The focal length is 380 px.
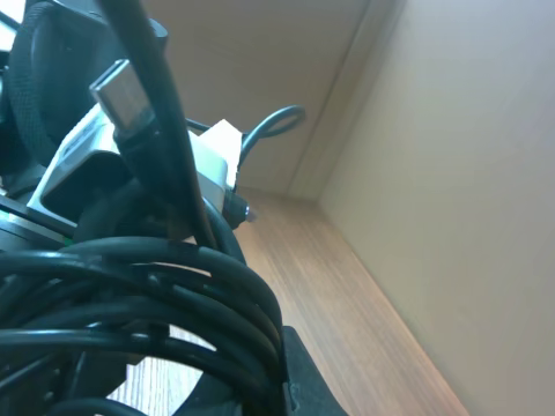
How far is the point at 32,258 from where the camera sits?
0.079 metres

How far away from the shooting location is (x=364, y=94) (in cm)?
105.5

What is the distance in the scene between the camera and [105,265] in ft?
0.265

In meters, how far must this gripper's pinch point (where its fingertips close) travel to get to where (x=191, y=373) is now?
0.487

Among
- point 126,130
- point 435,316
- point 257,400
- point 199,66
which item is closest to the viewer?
point 257,400

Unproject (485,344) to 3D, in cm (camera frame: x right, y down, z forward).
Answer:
(36.0, 23.8, 65.9)

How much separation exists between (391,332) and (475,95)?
50.3 centimetres

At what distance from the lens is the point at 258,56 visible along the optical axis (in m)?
0.930

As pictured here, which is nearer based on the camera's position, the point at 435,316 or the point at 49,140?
the point at 49,140

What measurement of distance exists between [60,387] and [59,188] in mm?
62

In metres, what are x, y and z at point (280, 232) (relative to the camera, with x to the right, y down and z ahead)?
(0.007, 0.062, 0.949)

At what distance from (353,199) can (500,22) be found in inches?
20.00

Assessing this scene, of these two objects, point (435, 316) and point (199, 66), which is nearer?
point (435, 316)

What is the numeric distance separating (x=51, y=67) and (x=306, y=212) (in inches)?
38.12

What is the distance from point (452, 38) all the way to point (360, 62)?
10.12 inches

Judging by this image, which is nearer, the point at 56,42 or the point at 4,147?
the point at 56,42

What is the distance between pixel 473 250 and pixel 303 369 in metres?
0.734

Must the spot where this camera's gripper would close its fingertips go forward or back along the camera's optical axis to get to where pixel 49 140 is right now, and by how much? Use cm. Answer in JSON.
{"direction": "forward", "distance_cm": 8.3}

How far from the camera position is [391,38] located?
3.274 ft

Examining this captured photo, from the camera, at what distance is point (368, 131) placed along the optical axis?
1030mm

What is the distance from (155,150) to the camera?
96 mm

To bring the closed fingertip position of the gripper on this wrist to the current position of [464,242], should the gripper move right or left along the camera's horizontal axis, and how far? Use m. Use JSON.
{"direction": "right", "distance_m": 0.360}

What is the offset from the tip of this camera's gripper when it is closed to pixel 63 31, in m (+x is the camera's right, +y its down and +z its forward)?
(-0.091, -0.112, 0.065)

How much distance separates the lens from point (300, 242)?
950 mm

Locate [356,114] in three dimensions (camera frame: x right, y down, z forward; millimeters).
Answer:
(226, -267, 1081)

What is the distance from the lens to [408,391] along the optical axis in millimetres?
645

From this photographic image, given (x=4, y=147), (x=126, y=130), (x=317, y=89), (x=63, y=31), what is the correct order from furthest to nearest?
(x=317, y=89) → (x=4, y=147) → (x=63, y=31) → (x=126, y=130)
